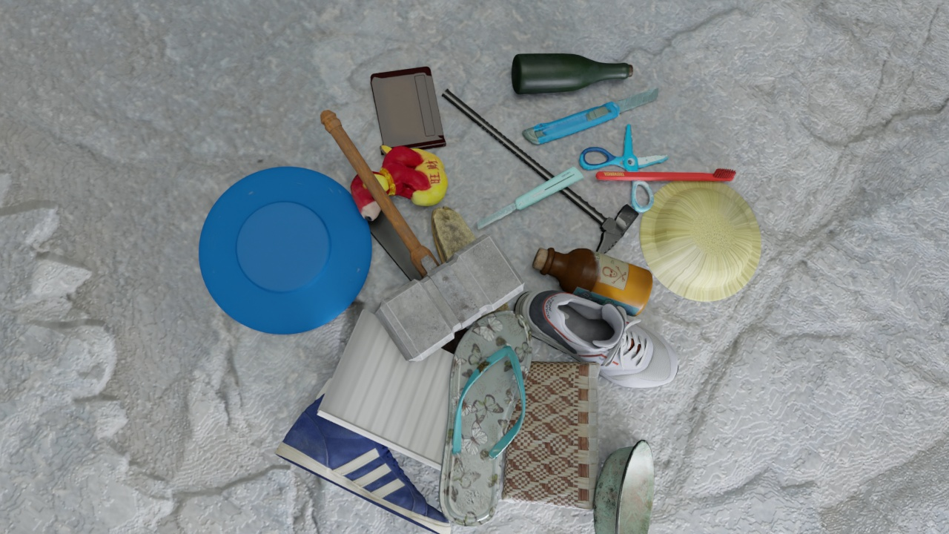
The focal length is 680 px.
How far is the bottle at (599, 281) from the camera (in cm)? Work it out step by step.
Edges: (535, 255), (649, 297)
Physical span across the line of sight ≈ 16.4 cm
Apparent span = √((649 − 535)² + (297 − 255)²) = 121 px
Depth = focal length × physical span ÷ apparent span = 680 × 16.4 ÷ 121 = 92.2 cm
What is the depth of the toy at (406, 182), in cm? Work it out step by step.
Edges: (350, 185), (448, 185)
Physical span across the line of sight ≈ 13.1 cm
Apparent span = 448 − 350 = 98 px
Depth = focal length × physical span ÷ apparent span = 680 × 13.1 ÷ 98 = 90.9 cm
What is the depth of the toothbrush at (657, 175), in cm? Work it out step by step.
Edges: (596, 174), (735, 174)
Physical span across the line of sight ≈ 19.9 cm
Apparent span = 735 − 596 = 139 px
Depth = focal length × physical span ÷ apparent span = 680 × 19.9 ÷ 139 = 97.4 cm
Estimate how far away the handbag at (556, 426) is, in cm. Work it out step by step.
Edges: (567, 362), (549, 504)
Physical span across the line of sight ≈ 18.3 cm
Apparent span = √((567 − 549)² + (504 − 362)²) = 143 px
Depth = focal length × physical span ÷ apparent span = 680 × 18.3 ÷ 143 = 87.0 cm
